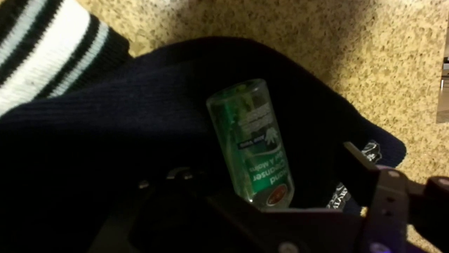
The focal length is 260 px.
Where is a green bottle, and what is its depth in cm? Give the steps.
Position in the image: (239, 104)
Opposite edges: (223, 156), (281, 140)
Size in the image = sqrt((281 - 223)^2 + (156 - 140)^2) = 60 px
Physical size ≈ 3.6 cm
Distance from the camera = focal length * physical size / size in the image = 260 * 3.6 / 60 = 15.6 cm
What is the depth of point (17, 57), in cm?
11.5
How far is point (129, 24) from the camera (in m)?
0.157
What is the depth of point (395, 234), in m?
0.075
